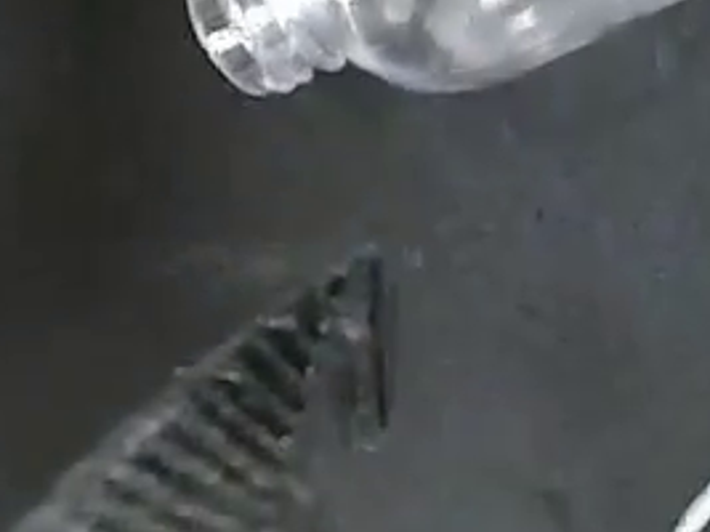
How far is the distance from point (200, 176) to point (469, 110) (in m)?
0.045

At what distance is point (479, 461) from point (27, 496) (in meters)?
0.084

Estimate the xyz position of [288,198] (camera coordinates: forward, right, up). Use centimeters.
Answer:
(19.5, -1.1, 1.1)

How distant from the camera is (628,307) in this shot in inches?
7.69

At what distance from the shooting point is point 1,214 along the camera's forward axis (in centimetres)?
20.5

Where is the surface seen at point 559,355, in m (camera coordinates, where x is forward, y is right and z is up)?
(0.202, 0.034, -0.015)

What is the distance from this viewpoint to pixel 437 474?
0.220 metres

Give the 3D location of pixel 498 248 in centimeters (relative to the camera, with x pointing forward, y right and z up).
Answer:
(19.4, 2.3, 0.3)

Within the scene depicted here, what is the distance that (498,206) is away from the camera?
0.622 ft

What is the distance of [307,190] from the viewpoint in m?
0.194

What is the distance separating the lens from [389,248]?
0.646ft

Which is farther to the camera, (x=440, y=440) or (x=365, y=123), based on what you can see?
(x=440, y=440)

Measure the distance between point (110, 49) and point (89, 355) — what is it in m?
0.058

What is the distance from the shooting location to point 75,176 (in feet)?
0.653

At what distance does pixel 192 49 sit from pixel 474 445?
85mm

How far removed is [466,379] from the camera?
208mm

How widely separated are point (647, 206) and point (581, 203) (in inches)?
0.41

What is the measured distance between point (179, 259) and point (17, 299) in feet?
0.098

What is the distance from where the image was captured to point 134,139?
7.63 inches

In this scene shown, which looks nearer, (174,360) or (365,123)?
(365,123)
